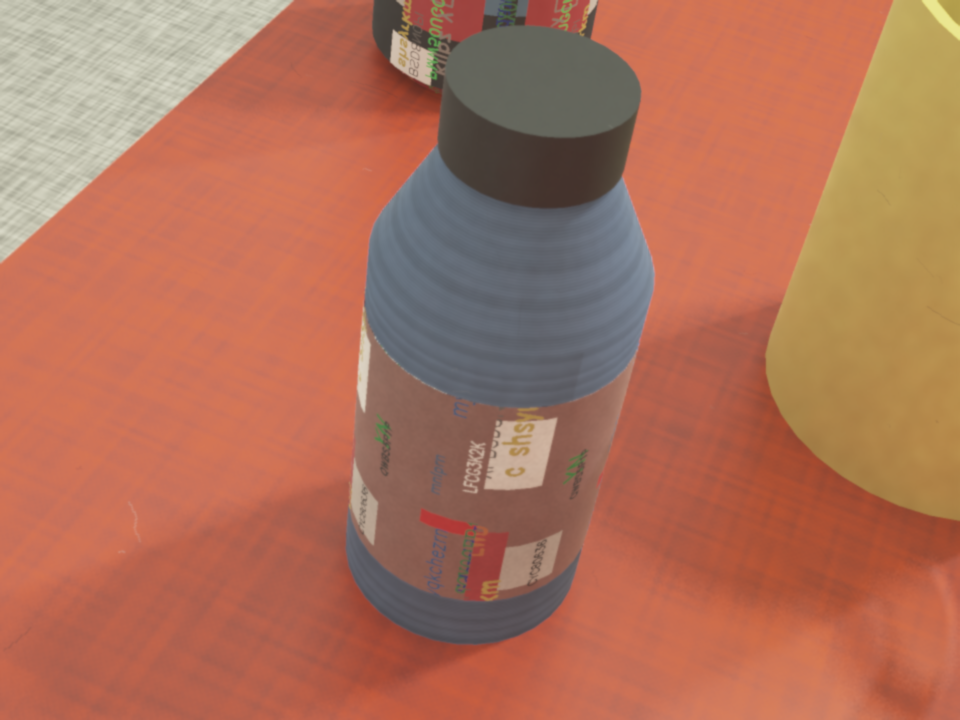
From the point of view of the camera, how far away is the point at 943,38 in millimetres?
251

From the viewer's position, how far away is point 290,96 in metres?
0.395

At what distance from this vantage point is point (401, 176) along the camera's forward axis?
0.374 meters

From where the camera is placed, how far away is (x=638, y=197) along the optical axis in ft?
1.247

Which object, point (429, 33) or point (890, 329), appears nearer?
point (890, 329)

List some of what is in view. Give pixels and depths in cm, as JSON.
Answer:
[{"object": "bottle", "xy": [498, 339], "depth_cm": 21.3}]

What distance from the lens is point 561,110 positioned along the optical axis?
0.659 ft

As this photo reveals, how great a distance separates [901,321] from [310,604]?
0.134 meters

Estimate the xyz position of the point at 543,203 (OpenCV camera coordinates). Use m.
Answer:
(0.009, -0.023, 0.204)

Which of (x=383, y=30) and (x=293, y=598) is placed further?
(x=383, y=30)

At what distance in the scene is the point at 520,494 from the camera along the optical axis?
23.8 cm

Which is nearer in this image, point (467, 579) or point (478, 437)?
point (478, 437)

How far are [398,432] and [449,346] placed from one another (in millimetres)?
27

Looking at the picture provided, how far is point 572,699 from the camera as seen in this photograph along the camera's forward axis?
26.4 centimetres

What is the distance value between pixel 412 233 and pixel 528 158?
0.027 meters

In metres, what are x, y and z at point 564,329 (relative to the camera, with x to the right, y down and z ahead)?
(0.013, -0.005, 0.214)

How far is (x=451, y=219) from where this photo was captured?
0.692 feet

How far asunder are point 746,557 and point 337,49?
20.9 cm
